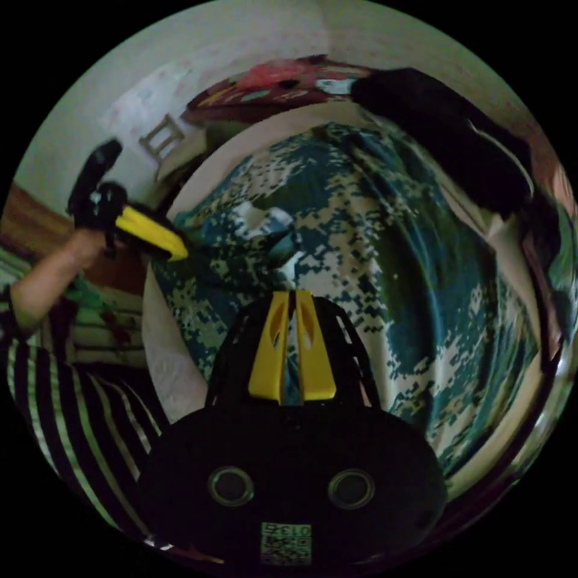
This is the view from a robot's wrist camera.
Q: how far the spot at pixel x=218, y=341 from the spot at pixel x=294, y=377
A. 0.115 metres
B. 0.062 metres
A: A.
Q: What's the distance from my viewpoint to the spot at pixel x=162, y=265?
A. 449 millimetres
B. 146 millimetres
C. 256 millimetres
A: C.
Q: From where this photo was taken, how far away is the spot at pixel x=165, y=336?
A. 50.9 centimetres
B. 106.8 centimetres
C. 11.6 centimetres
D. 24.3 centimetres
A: D.
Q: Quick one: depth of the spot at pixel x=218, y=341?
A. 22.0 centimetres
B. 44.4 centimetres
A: A.
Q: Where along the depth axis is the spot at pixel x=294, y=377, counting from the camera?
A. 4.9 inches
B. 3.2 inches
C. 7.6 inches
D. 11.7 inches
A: C.
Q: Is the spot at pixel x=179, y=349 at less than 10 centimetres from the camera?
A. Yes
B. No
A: B.
